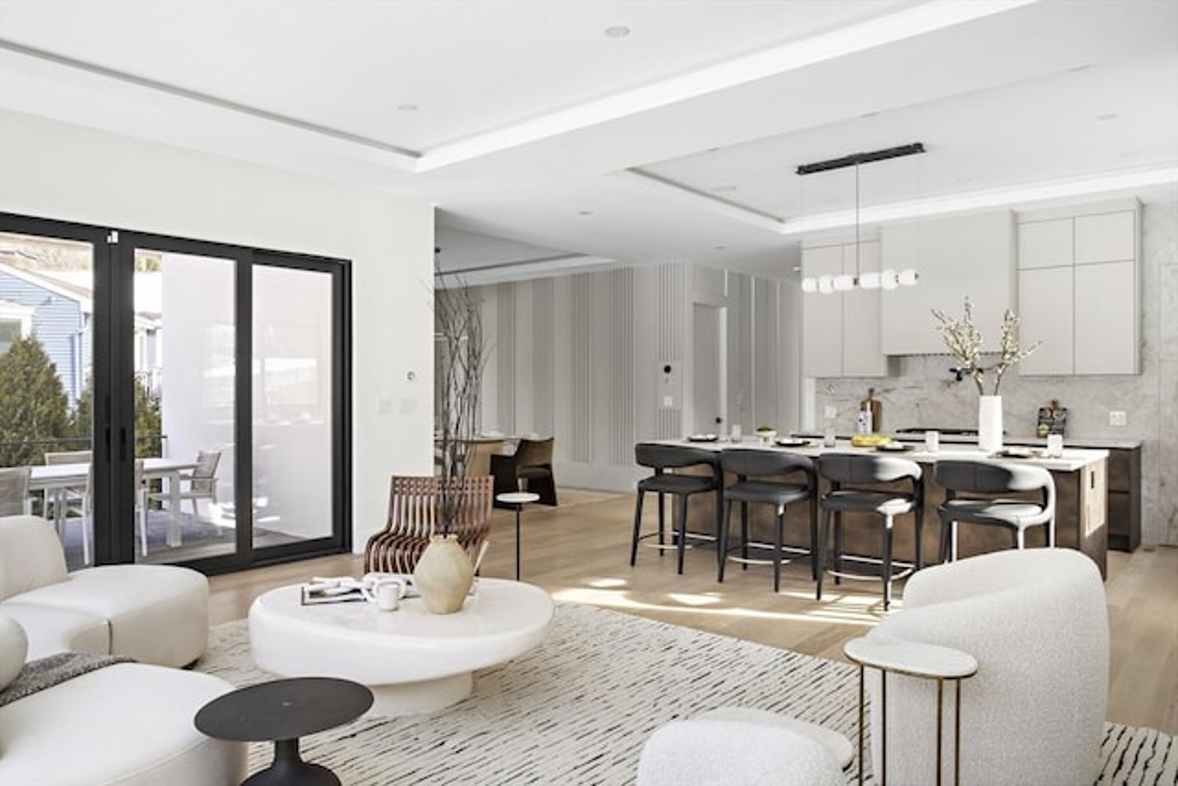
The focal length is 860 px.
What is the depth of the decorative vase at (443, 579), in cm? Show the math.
Edge pixels: (442, 534), (442, 615)
True span: about 31.7 cm
Span in pixels = 615 - 534 = 81 px
Depth = focal length * true span / span in pixels = 860 * 31.7 / 81 = 336.6 cm
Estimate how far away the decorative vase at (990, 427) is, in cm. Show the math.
Edge pixels: (990, 395), (990, 452)
True span: about 37.3 cm
Span in pixels = 452 - 395 = 57 px
Depth = focal length * true span / span in pixels = 860 * 37.3 / 57 = 562.8 cm
